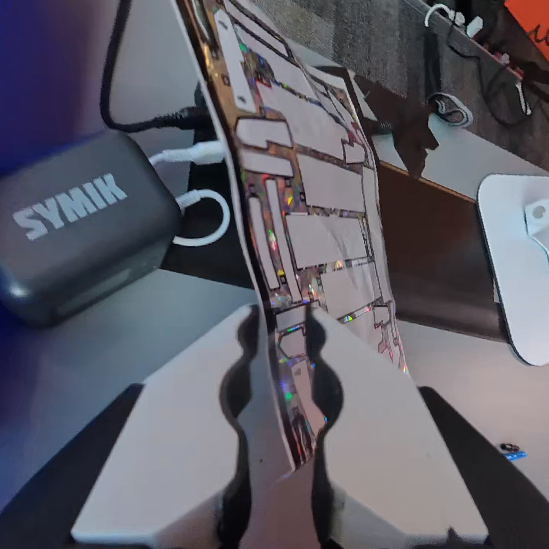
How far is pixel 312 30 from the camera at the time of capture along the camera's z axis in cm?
135.8

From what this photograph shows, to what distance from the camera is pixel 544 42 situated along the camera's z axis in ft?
6.07

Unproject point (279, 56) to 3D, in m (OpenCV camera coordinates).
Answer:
(0.003, -0.088, 0.189)

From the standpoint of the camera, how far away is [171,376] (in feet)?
0.31

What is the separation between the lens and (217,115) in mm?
137

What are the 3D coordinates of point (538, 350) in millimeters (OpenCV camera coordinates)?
(225, 68, 328)

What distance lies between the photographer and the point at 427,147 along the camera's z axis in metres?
0.34

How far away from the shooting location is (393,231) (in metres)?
0.30

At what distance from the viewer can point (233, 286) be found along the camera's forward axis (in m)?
0.24

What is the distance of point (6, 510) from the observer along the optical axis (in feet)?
0.20

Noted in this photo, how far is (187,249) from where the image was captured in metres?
0.23

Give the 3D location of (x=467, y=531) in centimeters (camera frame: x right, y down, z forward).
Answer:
(3.1, 4.2, 5.7)
